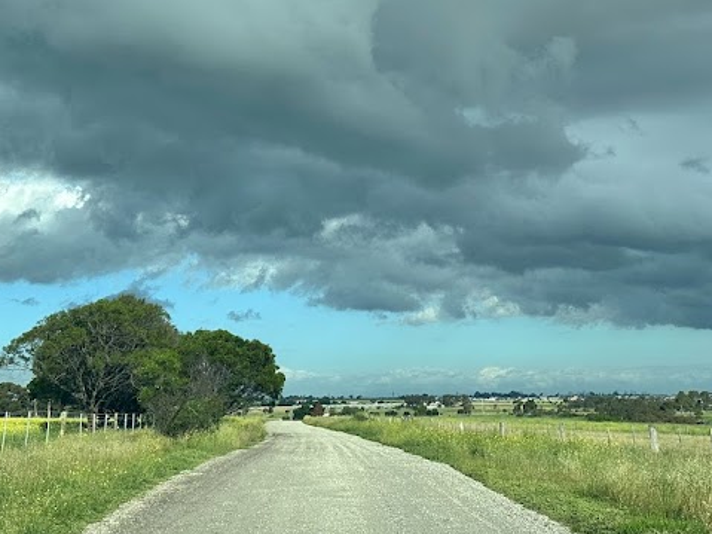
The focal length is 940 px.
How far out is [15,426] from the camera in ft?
186

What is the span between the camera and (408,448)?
4981cm

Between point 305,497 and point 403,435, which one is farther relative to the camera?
point 403,435

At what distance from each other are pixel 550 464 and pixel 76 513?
49.5 ft

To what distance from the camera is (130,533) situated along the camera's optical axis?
15.7m

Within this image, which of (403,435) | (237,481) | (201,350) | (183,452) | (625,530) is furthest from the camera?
(201,350)

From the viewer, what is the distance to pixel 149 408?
4879 centimetres

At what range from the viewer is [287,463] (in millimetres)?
34187

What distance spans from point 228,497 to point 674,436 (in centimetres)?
5429

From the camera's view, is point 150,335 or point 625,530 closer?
point 625,530

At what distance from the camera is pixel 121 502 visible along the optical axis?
20.3 m

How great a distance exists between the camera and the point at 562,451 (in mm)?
31777

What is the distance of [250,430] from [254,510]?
50.6 m

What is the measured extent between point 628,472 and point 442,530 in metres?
6.90

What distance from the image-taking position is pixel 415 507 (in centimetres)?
1945

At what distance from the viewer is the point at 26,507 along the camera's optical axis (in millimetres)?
16818

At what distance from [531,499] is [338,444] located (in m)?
34.3

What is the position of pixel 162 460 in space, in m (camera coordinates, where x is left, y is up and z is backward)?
(6.14, -6.13, -31.30)

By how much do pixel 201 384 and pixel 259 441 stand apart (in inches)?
236

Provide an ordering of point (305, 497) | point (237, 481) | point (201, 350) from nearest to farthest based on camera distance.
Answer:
point (305, 497)
point (237, 481)
point (201, 350)

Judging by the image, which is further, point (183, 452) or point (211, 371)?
point (211, 371)

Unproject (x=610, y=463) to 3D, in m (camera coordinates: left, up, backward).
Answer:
(-6.56, -5.03, -24.51)

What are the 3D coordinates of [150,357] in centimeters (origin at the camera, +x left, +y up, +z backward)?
(1152, -506, -5465)
